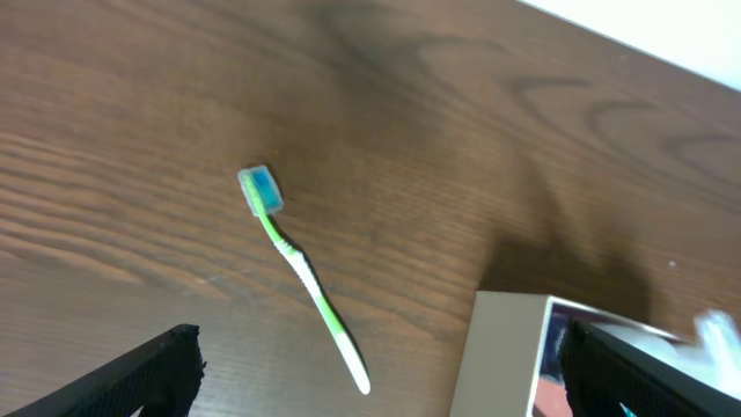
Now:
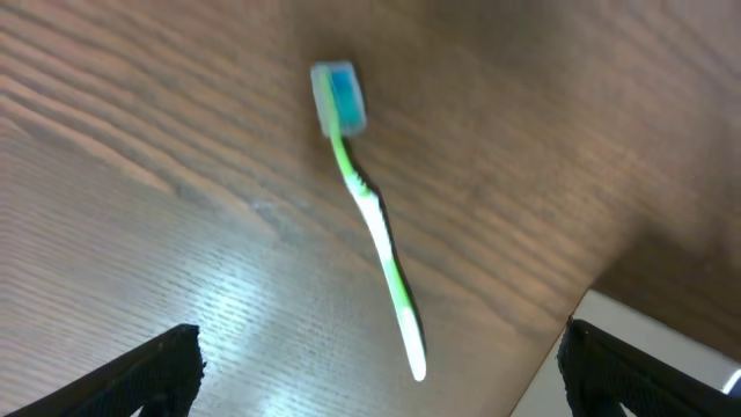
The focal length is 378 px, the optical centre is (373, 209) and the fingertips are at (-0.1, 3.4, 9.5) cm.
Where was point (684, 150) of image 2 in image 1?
[509, 180]
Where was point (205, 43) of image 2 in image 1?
[158, 170]
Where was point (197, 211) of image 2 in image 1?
[163, 293]
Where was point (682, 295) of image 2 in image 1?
[545, 280]
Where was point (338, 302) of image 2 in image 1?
[287, 343]
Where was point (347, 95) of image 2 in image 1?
[267, 187]
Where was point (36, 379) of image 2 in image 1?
out of view
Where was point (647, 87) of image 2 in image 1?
[470, 146]
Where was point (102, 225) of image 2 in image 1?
[83, 321]
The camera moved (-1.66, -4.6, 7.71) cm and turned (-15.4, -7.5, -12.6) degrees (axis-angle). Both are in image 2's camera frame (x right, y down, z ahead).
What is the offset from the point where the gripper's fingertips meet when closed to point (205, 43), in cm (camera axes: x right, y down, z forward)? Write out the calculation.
In image 1: (158, 170)
Lens distortion: small, but there's too little parallax to triangulate reliably
Depth ≈ 19.6 cm
Right of the camera = (x − centre x) × depth / focal length = (205 − 373) × 19.6 / 378 = -8.7 cm
Down from the camera = (y − centre y) × depth / focal length = (43 − 209) × 19.6 / 378 = -8.6 cm
From the fingertips = (right, down, depth) − fingertips = (-8.7, -8.6, 19.6) − (-0.1, 3.4, 9.5) = (-8.6, -12.0, 10.1) cm
Between the fingers? no
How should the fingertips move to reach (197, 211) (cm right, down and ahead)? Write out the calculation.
In image 1: (163, 293)
Lens distortion: small
Without the rotation = (163, 293) rotated by (15.4, 7.5, 12.6) degrees = (223, 150)
Disparity in y = 150 − 211 = -61 px
Pixels from centre = 150 − 209 = -59 px
Depth = (focal length × move down − pixels from centre × move ahead) / disparity = (378 × (-4.6) − (-59) × 7.71) / (-61) = (-1738.8 − (-454.89)) / (-61) = -1283.91 / (-61) = 21.0 cm
Right of the camera = (x − centre x) × depth / focal length = (197 − 373) × 21.0 / 378 = -9.8 cm
Down from the camera = (y − centre y) × depth / focal length = (211 − 209) × 21.0 / 378 = 0.1 cm
From the fingertips = (right, down, depth) − fingertips = (-9.8, 0.1, 21.0) − (-0.1, 3.4, 9.5) = (-9.7, -3.3, 11.5) cm
Between the fingers? no
